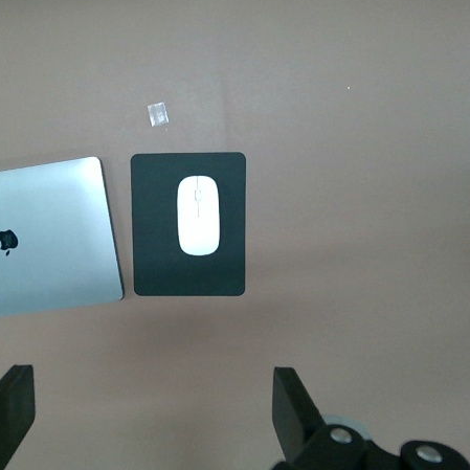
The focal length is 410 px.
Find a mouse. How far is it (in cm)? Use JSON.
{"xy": [196, 192], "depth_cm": 57.9}
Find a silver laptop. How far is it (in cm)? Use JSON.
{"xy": [10, 242], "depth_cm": 59.2}
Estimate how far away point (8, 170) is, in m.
0.58
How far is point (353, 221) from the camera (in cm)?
57.5
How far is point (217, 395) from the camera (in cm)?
61.5
